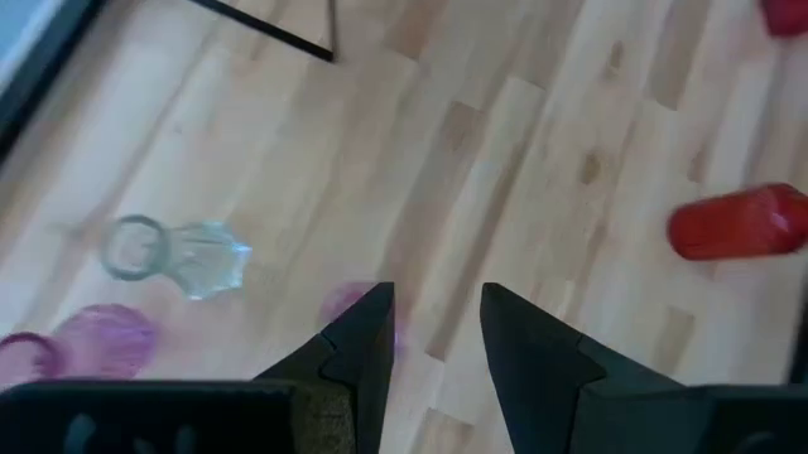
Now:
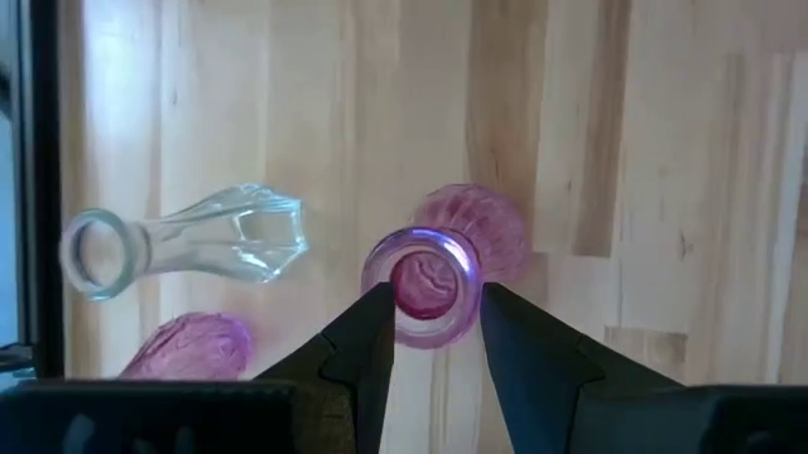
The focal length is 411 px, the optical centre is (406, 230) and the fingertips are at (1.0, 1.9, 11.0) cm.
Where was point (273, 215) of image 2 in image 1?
[230, 252]
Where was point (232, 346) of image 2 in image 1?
[146, 343]
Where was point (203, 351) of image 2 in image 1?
[124, 341]
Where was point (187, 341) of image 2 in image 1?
[110, 329]
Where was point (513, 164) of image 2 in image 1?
[405, 284]
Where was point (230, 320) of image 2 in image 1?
[147, 321]
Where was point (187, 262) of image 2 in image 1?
[175, 270]
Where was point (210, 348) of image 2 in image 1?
[130, 340]
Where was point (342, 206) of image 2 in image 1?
[282, 262]
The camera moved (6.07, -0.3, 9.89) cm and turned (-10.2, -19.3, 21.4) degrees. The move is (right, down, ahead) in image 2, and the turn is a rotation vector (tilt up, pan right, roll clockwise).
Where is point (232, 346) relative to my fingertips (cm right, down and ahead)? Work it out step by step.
In image 1: (146, 343)
Lens distortion: small
Without the rotation = (146, 343) rotated by (10.2, 19.3, -21.4) degrees = (350, 309)
Parallax in x = 350 − 232 = 118 px
Pixels from centre = 350 − 406 = -56 px
Depth = (focal length × move right − pixels from centre × move ahead) ÷ parallax = (411 × 6.07 − (-56) × 9.89) ÷ 118 = (2494.77 − (-553.84)) ÷ 118 = 3048.61 ÷ 118 = 25.8 cm
Right of the camera = (x − centre x) × depth ÷ focal length = (232 − 406) × 25.8 ÷ 411 = -10.9 cm
Down from the camera = (y − centre y) × depth ÷ focal length = (346 − 230) × 25.8 ÷ 411 = 7.3 cm
From the fingertips = (right, down, depth) − fingertips = (-10.9, 7.3, 25.8) − (1.0, 1.9, 11.0) = (-11.9, 5.4, 14.8) cm
Is that point where the fingertips would close? no
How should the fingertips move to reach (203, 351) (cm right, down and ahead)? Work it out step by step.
In image 1: (124, 341)
Lens distortion: small
Without the rotation = (124, 341) rotated by (10.2, 19.3, -21.4) degrees = (335, 312)
Parallax in x = 335 − 203 = 132 px
Pixels from centre = 335 − 406 = -71 px
Depth = (focal length × move right − pixels from centre × move ahead) ÷ parallax = (411 × 6.07 − (-71) × 9.89) ÷ 132 = (2494.77 − (-702.19)) ÷ 132 = 3196.96 ÷ 132 = 24.2 cm
Right of the camera ≈ -12.1 cm
Down from the camera ≈ 7.2 cm
From the fingertips = (right, down, depth) − fingertips = (-12.1, 7.2, 24.2) − (1.0, 1.9, 11.0) = (-13.1, 5.3, 13.2) cm
Is that point where the fingertips would close? no
